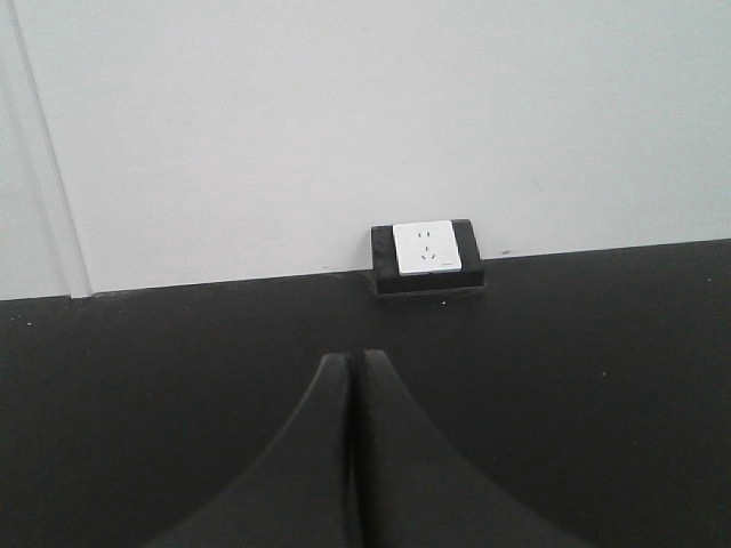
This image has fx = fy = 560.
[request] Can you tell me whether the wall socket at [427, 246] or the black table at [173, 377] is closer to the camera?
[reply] I'd say the black table.
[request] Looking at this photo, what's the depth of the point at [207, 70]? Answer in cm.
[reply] Its depth is about 72.6 cm.
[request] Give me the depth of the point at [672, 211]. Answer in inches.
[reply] Looks like 33.1 in.
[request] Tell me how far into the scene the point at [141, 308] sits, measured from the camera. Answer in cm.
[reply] Somewhere near 77.0 cm.
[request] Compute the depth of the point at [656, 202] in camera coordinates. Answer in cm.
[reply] Close to 83.3 cm.
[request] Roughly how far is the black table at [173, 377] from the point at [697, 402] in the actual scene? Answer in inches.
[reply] About 20.3 in apart.
